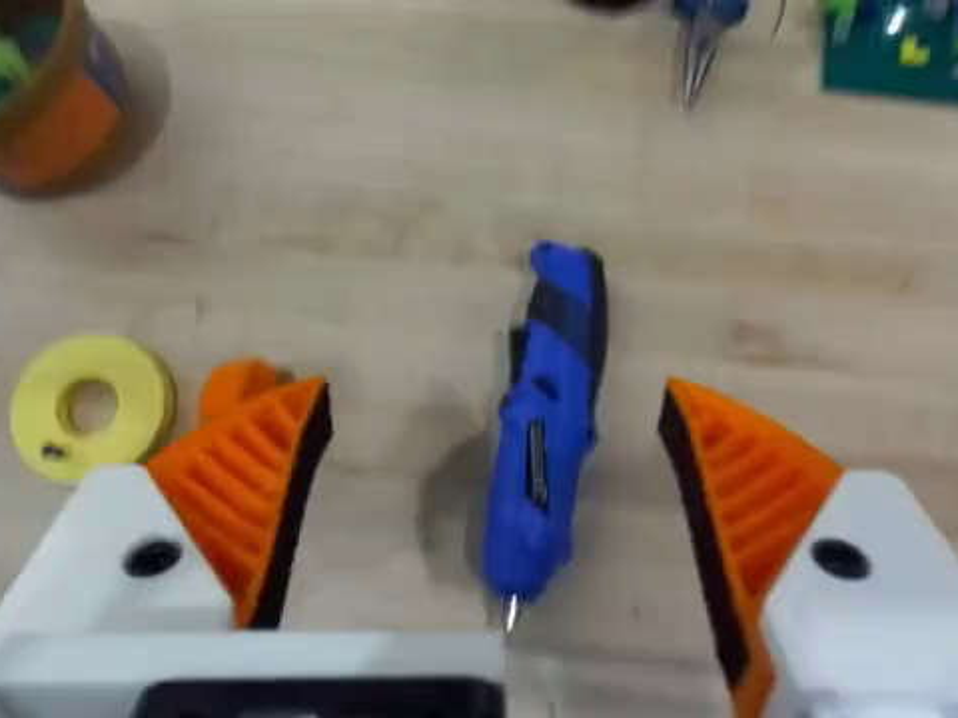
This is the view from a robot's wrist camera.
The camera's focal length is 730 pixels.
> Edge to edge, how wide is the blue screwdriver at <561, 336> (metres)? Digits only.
0.050
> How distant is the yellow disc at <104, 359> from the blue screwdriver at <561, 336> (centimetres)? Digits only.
26.9
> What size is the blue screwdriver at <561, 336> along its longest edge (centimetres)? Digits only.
19.9
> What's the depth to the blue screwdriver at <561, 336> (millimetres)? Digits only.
411
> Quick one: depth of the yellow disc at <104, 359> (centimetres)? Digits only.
43.1
